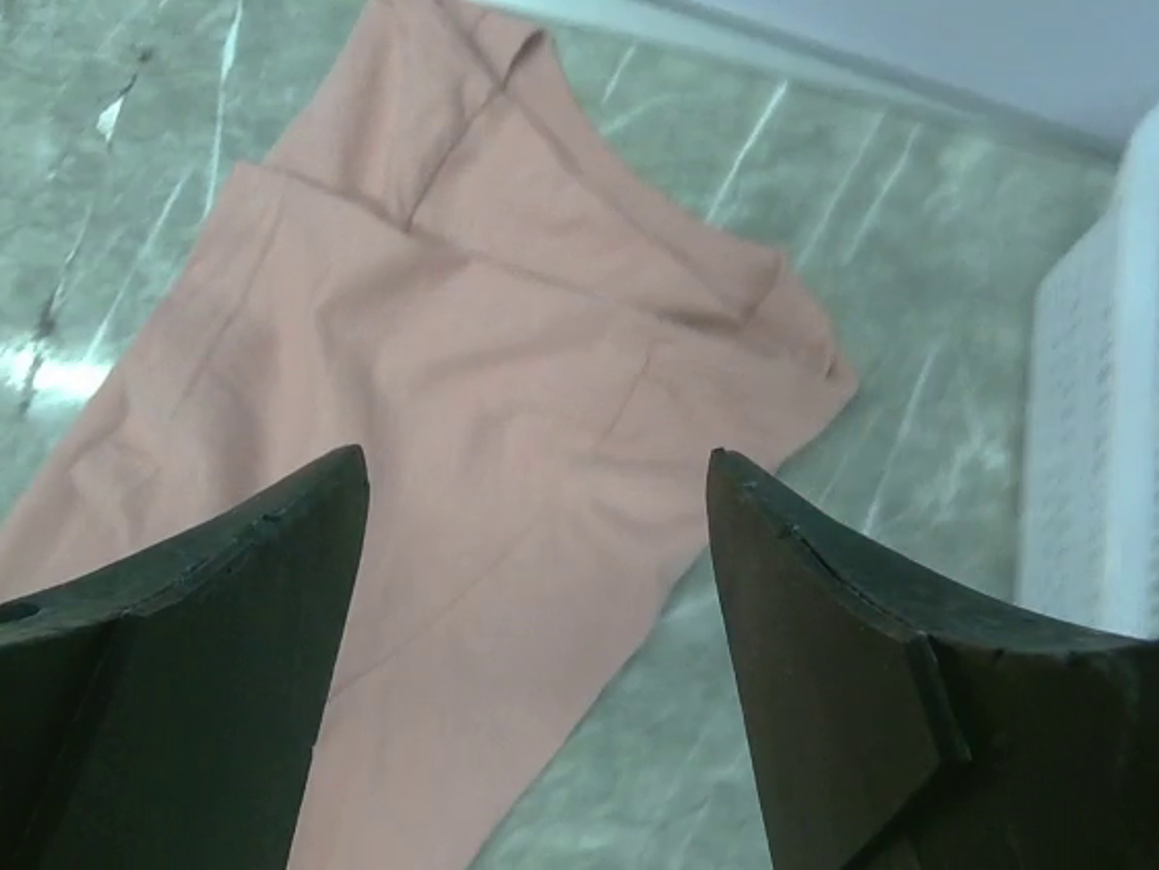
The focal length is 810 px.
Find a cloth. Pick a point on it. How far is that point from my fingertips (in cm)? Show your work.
Where the fingertips would meet: pixel (532, 471), depth ≈ 14.9 cm
Cloth: pixel (443, 282), depth ≈ 33.5 cm
Ahead = object depth - fingertip depth = 33.5 - 14.9 = 18.6 cm
Right of the fingertips ≈ -4.3 cm
Down from the fingertips ≈ -5.5 cm
Distance = sqrt(ahead^2 + right^2 + down^2) = sqrt(18.6^2 + (-4.3)^2 + (-5.5)^2) = 19.9 cm
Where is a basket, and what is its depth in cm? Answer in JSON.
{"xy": [1112, 558], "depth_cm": 23.3}
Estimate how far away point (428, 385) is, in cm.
32.9
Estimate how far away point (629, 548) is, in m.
0.327
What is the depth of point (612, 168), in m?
0.347
